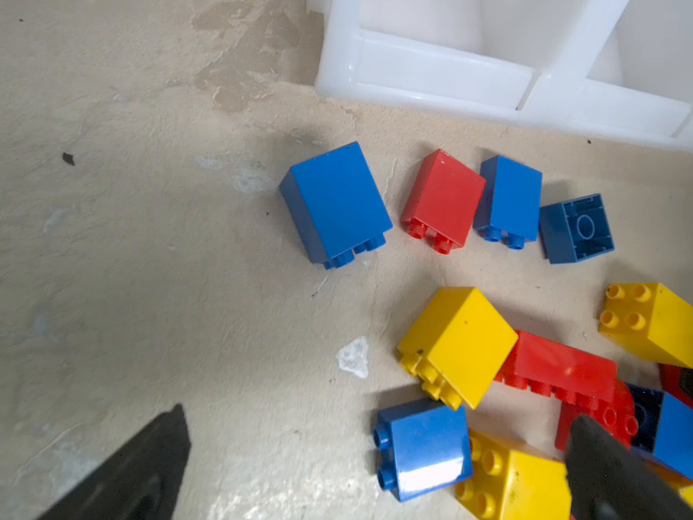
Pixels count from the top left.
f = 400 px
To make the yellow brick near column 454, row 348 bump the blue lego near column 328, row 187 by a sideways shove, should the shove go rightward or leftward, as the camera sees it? Leftward
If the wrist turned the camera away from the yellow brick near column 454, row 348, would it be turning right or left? Left
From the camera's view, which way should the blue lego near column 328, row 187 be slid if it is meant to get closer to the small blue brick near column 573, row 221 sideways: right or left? Right
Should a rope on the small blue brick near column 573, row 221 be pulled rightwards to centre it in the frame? No
